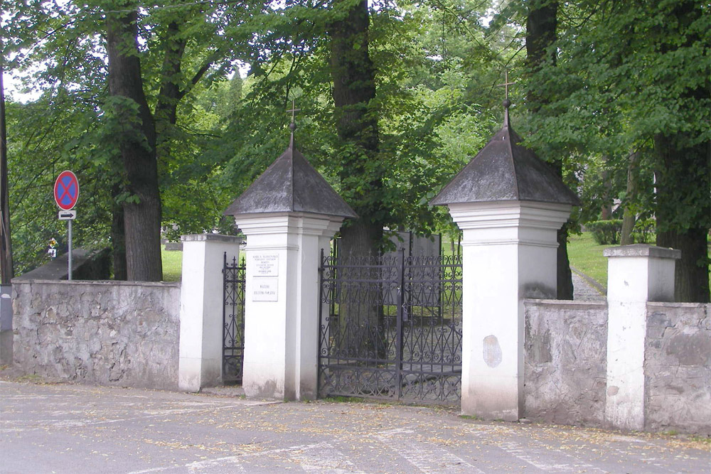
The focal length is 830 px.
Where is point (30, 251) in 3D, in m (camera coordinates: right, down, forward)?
(-8.51, 0.37, 21.88)

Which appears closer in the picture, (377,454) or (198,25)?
(377,454)

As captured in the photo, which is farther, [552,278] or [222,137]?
[222,137]

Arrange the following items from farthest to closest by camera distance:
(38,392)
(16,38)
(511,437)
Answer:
(16,38) > (38,392) > (511,437)

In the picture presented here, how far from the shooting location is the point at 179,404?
34.1ft

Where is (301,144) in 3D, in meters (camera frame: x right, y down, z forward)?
(-0.94, -1.59, 14.38)

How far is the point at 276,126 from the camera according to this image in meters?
15.1

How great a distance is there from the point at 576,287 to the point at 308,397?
63.4ft

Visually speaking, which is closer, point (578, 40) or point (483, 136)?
point (578, 40)

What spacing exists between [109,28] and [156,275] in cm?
451

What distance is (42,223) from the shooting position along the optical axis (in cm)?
2067

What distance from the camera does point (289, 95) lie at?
17391 millimetres

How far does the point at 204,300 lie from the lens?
11398 mm

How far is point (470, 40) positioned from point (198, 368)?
9.60 metres

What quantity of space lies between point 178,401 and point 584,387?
5090 mm

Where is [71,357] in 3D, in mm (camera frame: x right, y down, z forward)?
(-4408, 1865, 12945)

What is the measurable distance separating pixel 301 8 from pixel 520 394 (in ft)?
23.2

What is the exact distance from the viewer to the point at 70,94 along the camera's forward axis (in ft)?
54.4

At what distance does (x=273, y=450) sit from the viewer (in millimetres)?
7539

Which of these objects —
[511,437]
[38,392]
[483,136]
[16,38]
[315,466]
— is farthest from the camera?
[483,136]

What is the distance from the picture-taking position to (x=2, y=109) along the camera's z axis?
15375 mm

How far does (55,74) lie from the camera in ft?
54.2

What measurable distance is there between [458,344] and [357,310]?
1.65 metres
